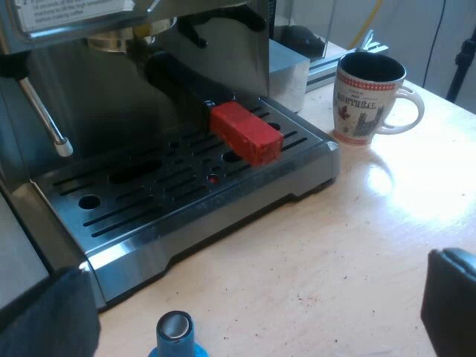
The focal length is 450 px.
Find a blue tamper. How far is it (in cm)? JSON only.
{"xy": [175, 335], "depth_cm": 29.6}
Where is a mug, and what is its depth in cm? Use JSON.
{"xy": [368, 101], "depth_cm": 54.5}
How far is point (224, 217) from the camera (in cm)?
42.5
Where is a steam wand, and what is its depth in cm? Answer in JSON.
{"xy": [44, 119], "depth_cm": 38.4}
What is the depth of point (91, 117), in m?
0.424
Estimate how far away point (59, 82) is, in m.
0.385
